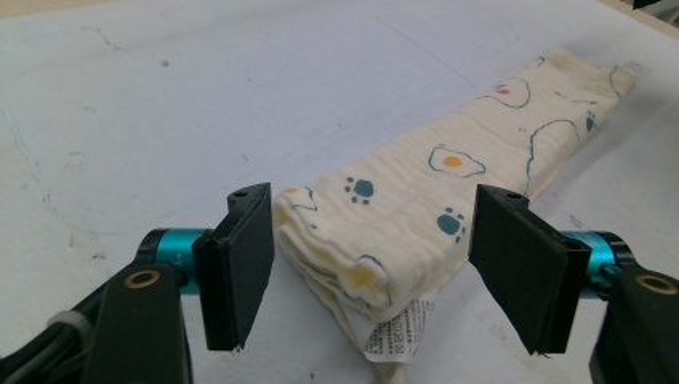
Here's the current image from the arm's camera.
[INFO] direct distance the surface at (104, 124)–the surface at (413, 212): 7.1 inches.
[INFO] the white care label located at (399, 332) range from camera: 5.6 inches.
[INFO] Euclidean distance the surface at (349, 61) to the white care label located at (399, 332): 8.3 inches.
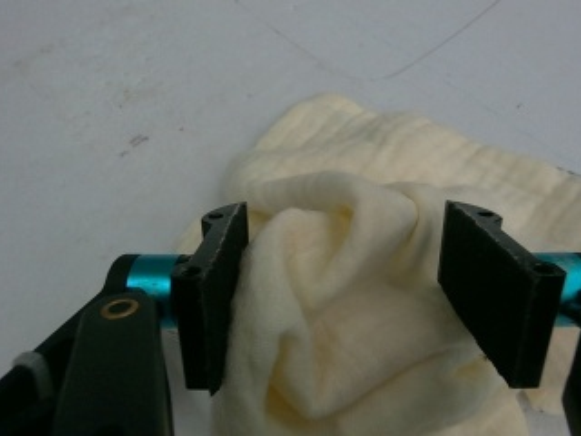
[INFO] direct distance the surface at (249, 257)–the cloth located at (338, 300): 1.0 inches.
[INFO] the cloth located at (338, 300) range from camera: 4.1 inches.
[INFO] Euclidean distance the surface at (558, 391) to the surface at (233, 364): 3.5 inches.
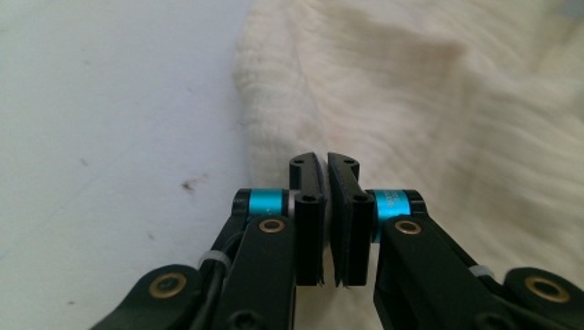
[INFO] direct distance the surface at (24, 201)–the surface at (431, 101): 8.3 inches.
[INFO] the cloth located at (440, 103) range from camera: 6.2 inches.
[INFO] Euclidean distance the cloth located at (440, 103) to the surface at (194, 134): 5.1 inches.
